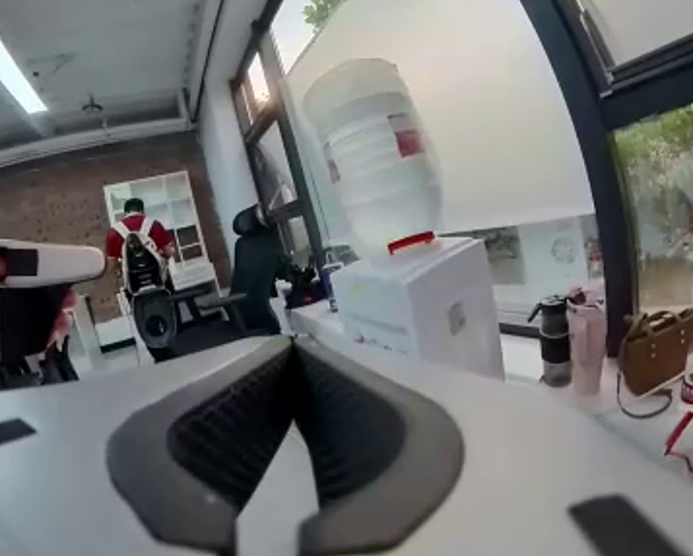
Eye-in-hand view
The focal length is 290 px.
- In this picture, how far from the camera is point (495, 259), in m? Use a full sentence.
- Point (495, 259) is at a depth of 1.25 m.
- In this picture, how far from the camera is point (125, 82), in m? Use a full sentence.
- Point (125, 82) is at a depth of 2.01 m.
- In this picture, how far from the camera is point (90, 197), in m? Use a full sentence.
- Point (90, 197) is at a depth of 2.56 m.
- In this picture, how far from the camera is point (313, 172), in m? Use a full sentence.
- Point (313, 172) is at a depth of 1.90 m.
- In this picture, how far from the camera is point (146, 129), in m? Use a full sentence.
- Point (146, 129) is at a depth of 2.58 m.
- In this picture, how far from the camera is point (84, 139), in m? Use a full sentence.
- Point (84, 139) is at a depth of 2.20 m.
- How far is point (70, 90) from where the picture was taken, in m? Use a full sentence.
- Relative to the camera, point (70, 90) sits at a depth of 1.70 m.
